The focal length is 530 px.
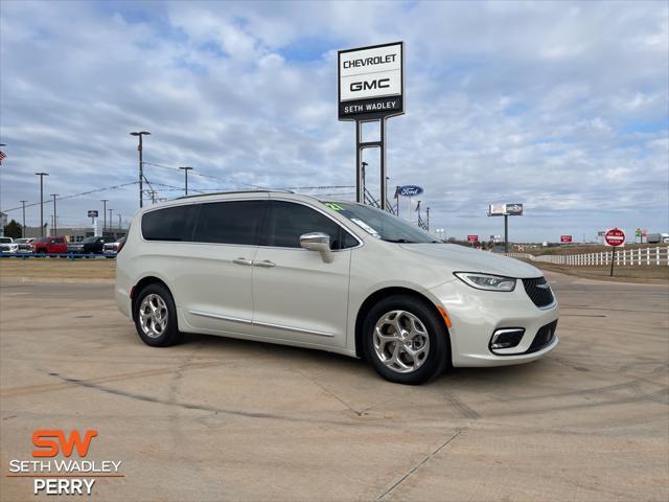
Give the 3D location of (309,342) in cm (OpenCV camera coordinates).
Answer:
(-24, 88, 512)

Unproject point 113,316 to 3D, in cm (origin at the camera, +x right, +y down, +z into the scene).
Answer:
(-382, 113, 923)

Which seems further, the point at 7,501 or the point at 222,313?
the point at 222,313

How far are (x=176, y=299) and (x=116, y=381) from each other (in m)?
1.38

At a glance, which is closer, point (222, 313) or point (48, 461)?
point (48, 461)

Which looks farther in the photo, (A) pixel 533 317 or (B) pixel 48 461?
(A) pixel 533 317

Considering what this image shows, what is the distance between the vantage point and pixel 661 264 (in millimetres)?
32375

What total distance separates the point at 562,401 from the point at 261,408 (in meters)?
2.43

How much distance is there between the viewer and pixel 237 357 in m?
5.83

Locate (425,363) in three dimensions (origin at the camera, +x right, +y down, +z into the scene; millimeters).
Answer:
(767, 942, 4477)

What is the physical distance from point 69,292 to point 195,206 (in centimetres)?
991

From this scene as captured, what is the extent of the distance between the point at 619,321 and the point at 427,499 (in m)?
7.38

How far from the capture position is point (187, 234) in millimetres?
6242

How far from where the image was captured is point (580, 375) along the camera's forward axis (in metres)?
5.15

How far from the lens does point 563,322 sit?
8.61m

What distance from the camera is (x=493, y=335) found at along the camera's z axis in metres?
4.32

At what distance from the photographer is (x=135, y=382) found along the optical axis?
4852mm

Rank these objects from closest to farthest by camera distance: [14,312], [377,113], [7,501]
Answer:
[7,501] → [14,312] → [377,113]

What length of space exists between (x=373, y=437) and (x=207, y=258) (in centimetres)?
308

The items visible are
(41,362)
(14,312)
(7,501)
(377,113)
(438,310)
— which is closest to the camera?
(7,501)

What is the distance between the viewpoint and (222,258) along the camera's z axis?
5734 millimetres

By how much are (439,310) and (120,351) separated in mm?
3818

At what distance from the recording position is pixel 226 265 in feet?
18.7
